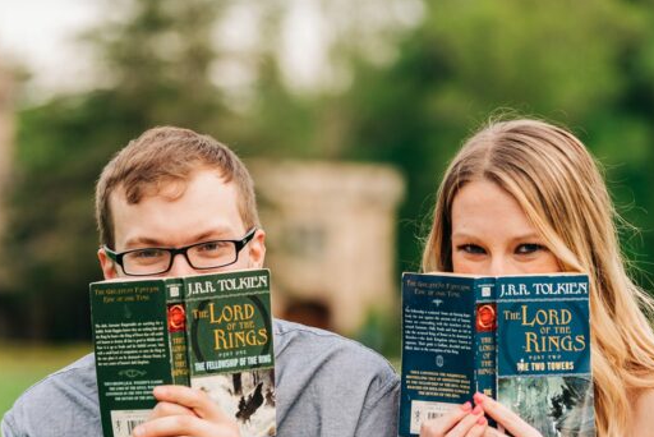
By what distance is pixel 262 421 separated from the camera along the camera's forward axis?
2874mm

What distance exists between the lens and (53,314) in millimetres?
39335

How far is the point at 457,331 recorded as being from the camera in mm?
2975

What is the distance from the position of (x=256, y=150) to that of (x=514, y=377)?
3489 centimetres

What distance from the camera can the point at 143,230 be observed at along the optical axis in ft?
9.97

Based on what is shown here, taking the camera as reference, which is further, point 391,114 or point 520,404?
point 391,114

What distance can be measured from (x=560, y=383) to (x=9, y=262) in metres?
37.2

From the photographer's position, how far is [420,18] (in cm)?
4491

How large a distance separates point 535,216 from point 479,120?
2.77ft

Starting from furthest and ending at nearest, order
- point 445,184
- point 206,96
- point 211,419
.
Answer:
point 206,96
point 445,184
point 211,419

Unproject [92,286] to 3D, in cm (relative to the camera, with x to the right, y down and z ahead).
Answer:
(-47, 14, 277)

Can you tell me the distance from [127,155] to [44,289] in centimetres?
3561

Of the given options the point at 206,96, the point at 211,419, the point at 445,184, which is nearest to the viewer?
the point at 211,419

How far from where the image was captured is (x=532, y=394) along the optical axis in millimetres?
2964

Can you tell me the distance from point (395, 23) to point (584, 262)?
42.7 m

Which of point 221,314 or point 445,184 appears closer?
point 221,314

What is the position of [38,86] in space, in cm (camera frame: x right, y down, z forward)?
(-913, -418, 4385)

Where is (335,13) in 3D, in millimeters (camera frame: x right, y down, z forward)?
(273, -6677, 45168)

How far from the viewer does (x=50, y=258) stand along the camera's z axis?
36697mm

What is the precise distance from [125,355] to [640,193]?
4034 cm

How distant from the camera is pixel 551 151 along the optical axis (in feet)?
10.6

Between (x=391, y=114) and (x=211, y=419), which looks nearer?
(x=211, y=419)

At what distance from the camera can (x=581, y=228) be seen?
3224mm
